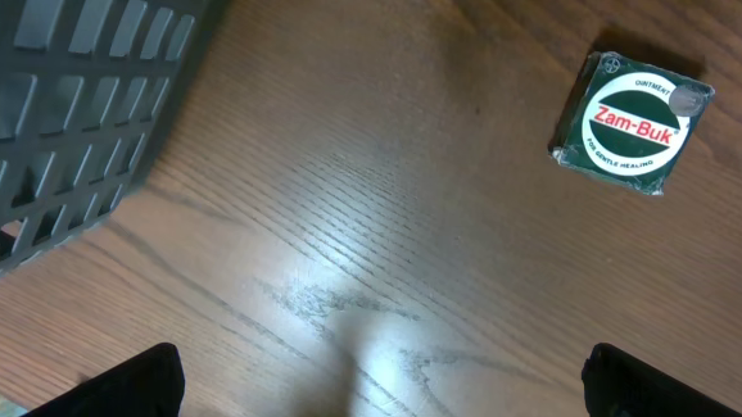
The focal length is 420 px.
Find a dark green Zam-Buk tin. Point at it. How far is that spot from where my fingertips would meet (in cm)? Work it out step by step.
Where the fingertips would meet: pixel (375, 369), depth: about 9.5 cm
Dark green Zam-Buk tin: pixel (628, 122), depth: about 22.8 cm
Forward = object depth - fingertip depth = 22.8 - 9.5 = 13.3 cm
Right of the fingertips: about 13.8 cm
Down from the fingertips: about -8.8 cm
Distance = sqrt(forward^2 + right^2 + down^2) = sqrt(13.3^2 + 13.8^2 + (-8.8)^2) = 21.1 cm
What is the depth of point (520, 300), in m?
0.290
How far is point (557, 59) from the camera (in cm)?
24.8
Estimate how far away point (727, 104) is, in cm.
24.1
